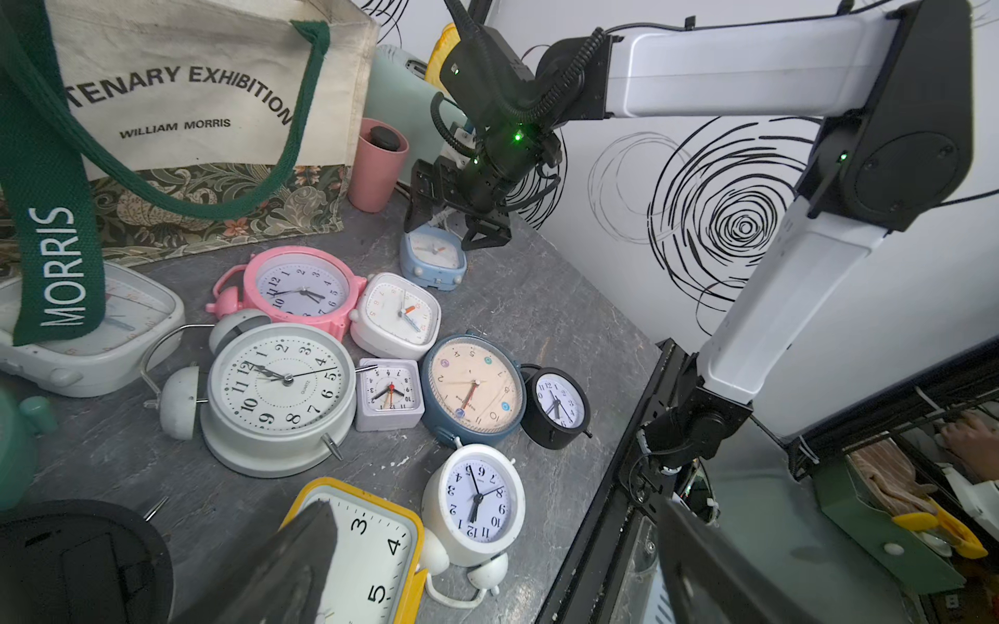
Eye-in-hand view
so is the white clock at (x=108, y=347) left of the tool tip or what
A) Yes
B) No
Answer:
A) Yes
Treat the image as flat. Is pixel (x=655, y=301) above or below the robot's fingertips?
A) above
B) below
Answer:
A) above
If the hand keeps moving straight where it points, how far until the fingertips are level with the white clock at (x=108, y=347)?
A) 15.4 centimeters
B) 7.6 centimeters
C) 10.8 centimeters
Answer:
A) 15.4 centimeters
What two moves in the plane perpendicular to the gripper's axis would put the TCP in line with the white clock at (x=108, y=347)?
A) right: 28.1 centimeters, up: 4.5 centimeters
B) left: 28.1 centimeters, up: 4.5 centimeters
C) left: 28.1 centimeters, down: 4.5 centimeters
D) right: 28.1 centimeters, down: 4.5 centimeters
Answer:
C) left: 28.1 centimeters, down: 4.5 centimeters
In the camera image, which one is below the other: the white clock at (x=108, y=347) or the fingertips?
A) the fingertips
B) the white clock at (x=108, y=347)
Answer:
A) the fingertips
